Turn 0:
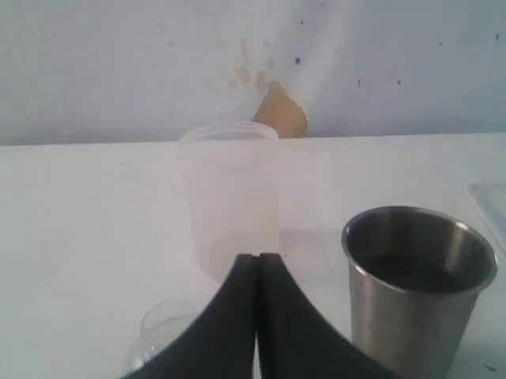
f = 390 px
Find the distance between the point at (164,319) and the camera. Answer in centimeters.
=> 35.0 centimeters
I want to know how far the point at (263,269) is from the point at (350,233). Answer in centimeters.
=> 16.6 centimeters
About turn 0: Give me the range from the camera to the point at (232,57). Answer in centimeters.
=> 65.8 centimeters
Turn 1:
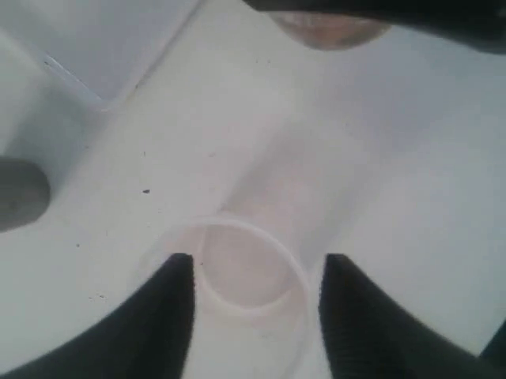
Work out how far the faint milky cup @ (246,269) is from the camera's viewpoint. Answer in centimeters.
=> 33.1 centimeters
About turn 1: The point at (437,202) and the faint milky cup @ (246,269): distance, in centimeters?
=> 16.4 centimeters
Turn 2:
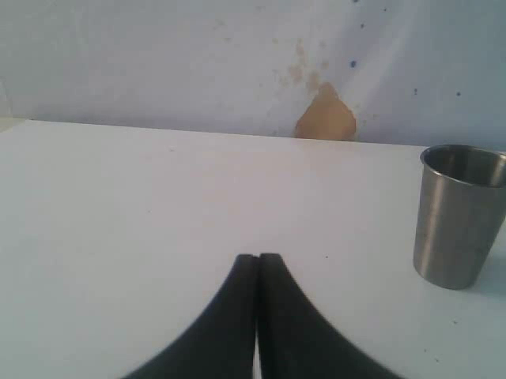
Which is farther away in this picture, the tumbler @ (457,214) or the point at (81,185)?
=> The point at (81,185)
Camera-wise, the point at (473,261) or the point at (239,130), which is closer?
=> The point at (473,261)
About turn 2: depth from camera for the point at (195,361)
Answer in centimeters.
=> 6.4 centimeters
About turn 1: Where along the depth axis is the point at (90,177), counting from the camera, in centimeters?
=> 35.3 centimeters
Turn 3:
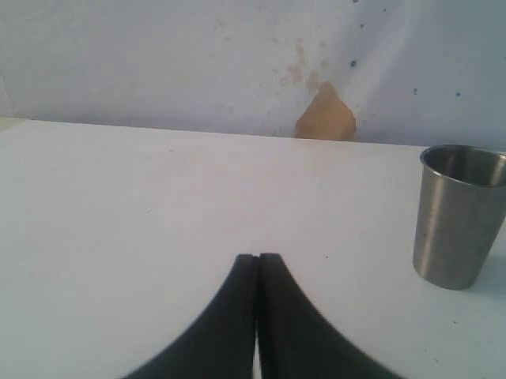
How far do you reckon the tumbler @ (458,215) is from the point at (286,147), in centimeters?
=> 37.5 centimeters
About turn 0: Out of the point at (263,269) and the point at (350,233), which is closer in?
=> The point at (263,269)
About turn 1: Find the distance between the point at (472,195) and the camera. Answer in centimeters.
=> 30.9 centimeters
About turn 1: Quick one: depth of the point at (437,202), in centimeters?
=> 31.3 centimeters
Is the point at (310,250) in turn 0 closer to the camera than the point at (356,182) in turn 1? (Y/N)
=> N
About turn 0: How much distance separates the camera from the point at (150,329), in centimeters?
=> 34.2 centimeters
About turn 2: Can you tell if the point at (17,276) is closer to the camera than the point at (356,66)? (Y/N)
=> Y
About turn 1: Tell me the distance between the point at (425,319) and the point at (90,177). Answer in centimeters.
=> 30.7 centimeters
